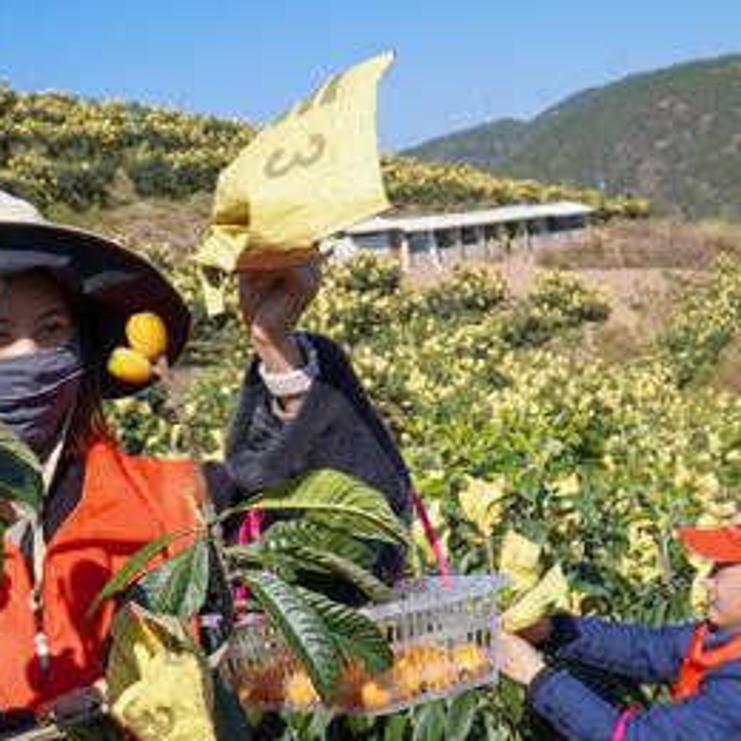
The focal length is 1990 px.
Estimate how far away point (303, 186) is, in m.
2.277
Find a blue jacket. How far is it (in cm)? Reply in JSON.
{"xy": [668, 725], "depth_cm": 319.1}
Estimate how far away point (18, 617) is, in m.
2.522
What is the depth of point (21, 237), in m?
2.581
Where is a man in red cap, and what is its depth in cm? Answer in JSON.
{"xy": [691, 656], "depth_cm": 341.9}
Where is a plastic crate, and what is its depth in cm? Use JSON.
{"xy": [414, 639], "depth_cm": 273.3}
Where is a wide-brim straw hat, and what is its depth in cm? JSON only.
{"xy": [12, 255], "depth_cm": 256.7}
